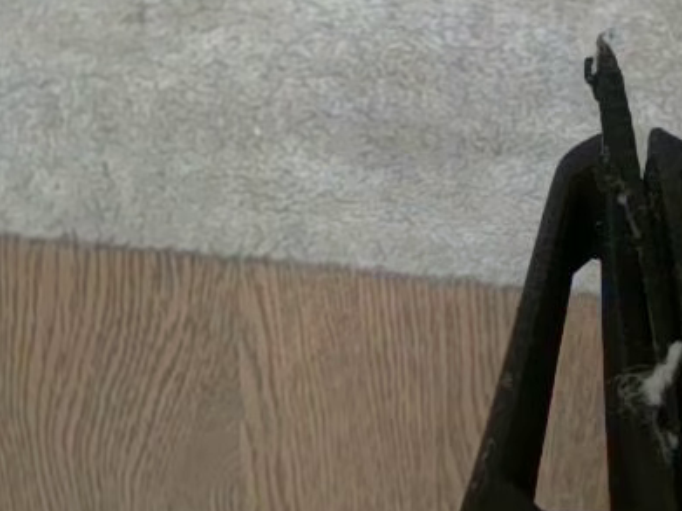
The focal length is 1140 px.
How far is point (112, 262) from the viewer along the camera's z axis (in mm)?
552

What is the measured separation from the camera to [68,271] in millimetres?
560

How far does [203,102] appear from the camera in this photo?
498 mm

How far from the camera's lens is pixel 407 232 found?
0.503m

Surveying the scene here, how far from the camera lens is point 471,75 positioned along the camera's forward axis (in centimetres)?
46.6

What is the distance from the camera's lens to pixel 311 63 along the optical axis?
47.9cm

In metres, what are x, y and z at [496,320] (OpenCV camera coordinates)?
(0.073, 0.029, 0.522)

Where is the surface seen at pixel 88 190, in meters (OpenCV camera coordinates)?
(-0.108, -0.029, 0.528)

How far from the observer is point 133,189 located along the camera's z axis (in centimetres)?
52.2

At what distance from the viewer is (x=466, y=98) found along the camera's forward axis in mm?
471

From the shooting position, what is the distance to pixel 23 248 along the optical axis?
55.9cm

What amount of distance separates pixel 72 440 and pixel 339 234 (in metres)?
0.189

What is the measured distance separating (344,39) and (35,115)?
0.142 metres

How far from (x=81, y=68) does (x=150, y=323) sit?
0.417 feet

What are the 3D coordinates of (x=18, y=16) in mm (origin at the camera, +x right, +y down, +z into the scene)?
(-130, -100, 499)
